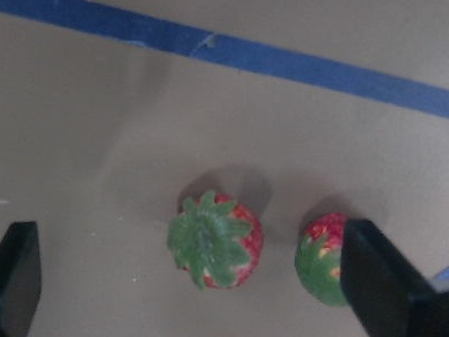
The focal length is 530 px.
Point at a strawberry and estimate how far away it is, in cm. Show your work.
Pixel: (216, 234)
Edges: (176, 216), (254, 268)
Apparent span = sqrt((254 - 176)^2 + (268 - 216)^2) = 94 px
Actual span ≈ 3.0 cm
Depth = focal length * actual span / apparent span = 530 * 3.0 / 94 = 16.9 cm
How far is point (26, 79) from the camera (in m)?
0.159
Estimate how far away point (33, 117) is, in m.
0.165
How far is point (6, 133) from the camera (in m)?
0.167
